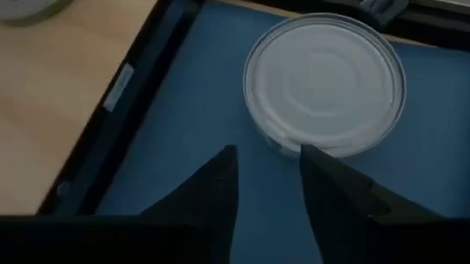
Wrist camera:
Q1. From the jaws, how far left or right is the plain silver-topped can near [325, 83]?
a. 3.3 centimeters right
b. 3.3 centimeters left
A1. a

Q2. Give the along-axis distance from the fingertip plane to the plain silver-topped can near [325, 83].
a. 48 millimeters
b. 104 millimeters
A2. a

